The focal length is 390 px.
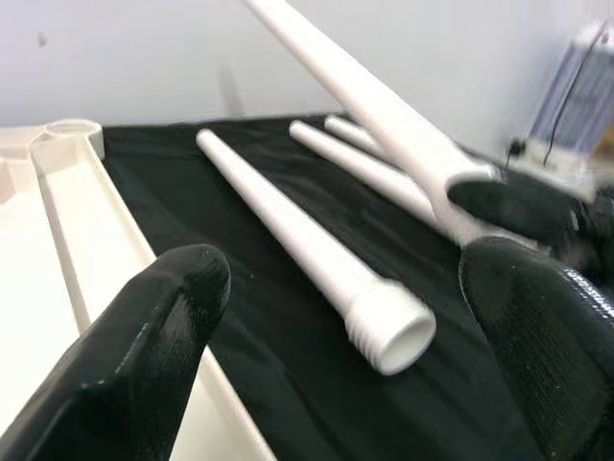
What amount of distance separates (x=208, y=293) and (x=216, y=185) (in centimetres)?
35.4

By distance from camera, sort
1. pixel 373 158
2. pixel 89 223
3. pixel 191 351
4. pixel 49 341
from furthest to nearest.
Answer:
pixel 373 158 > pixel 89 223 > pixel 49 341 > pixel 191 351

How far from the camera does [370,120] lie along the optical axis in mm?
297

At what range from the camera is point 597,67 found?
1089 millimetres

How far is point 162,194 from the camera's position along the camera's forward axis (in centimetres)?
39.3

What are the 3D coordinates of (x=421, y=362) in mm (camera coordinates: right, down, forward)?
(73, 87, 255)

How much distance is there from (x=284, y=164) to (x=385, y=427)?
13.56 inches

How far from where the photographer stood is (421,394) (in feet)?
0.77

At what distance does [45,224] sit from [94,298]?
0.11 metres

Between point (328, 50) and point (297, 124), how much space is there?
0.819ft

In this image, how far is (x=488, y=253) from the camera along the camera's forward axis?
0.09 m

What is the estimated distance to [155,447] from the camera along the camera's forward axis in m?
0.07

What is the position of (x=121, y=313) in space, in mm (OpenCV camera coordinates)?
(-31, 14, 64)

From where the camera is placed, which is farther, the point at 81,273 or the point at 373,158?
the point at 373,158

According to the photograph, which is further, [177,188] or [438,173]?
[177,188]

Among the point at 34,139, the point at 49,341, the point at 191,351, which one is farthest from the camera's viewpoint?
the point at 34,139

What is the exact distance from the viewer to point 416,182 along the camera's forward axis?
0.28m

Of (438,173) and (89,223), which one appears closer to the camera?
(438,173)

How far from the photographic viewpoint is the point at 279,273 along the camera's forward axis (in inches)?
12.27

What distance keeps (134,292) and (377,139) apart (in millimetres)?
256

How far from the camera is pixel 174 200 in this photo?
0.39m

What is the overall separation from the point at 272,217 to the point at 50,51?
0.34 metres

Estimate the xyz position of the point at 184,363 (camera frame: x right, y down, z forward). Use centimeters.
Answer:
(-2.3, 2.5, 7.3)
